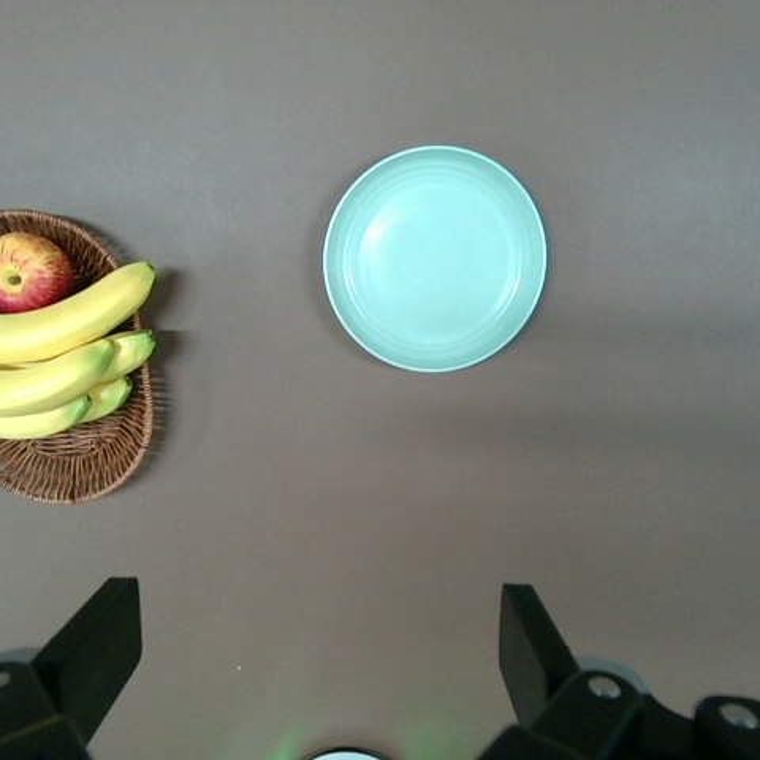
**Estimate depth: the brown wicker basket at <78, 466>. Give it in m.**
0.610 m

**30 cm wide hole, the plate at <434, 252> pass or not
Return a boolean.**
True

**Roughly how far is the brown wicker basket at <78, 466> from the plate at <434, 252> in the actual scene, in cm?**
40.7 cm

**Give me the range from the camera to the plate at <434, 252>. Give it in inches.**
22.1 in

